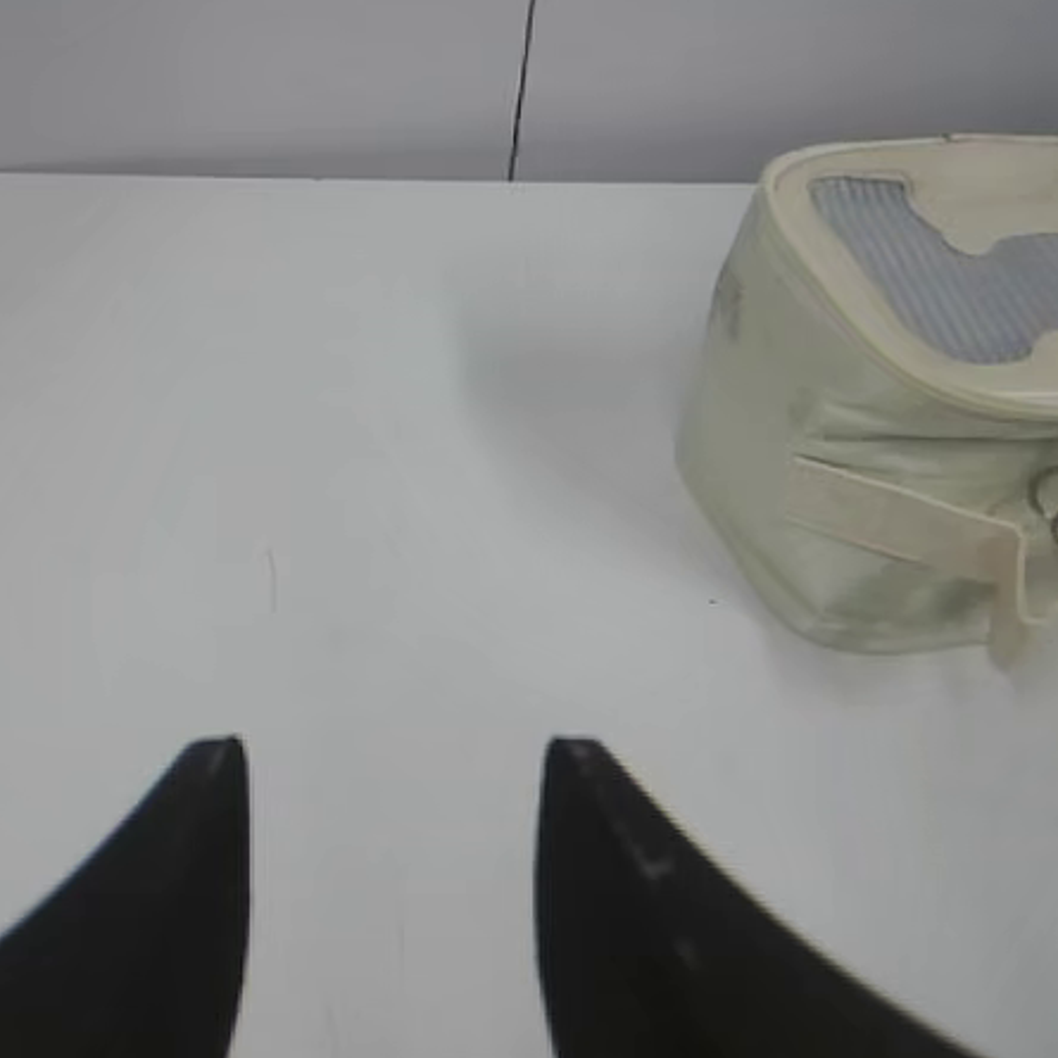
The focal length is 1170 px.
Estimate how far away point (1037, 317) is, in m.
0.398
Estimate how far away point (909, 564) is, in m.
0.439
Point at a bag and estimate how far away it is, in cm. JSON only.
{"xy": [916, 407], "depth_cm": 38.8}
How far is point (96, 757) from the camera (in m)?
0.429
